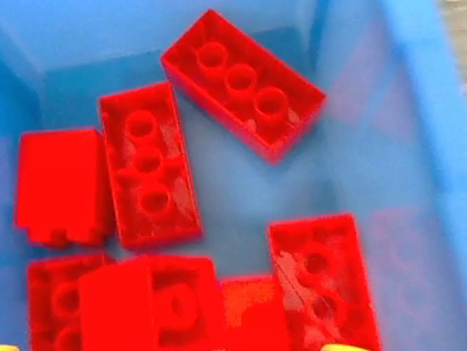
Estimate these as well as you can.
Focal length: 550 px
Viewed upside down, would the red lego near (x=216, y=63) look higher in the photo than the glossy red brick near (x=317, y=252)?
no

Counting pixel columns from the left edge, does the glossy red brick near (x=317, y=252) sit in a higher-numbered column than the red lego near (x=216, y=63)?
yes

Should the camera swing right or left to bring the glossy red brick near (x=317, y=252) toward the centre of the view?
right

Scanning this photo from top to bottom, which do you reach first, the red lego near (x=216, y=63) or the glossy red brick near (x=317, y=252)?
the red lego

